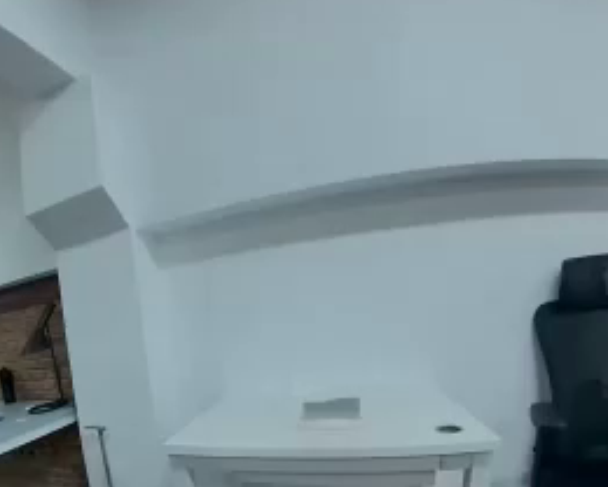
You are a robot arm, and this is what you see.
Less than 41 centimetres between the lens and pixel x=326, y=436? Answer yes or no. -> no
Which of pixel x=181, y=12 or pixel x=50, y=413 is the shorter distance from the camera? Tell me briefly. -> Should be pixel x=50, y=413.
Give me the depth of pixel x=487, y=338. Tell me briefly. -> That's 130 centimetres.
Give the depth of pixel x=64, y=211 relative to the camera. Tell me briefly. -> Somewhere near 118 centimetres.
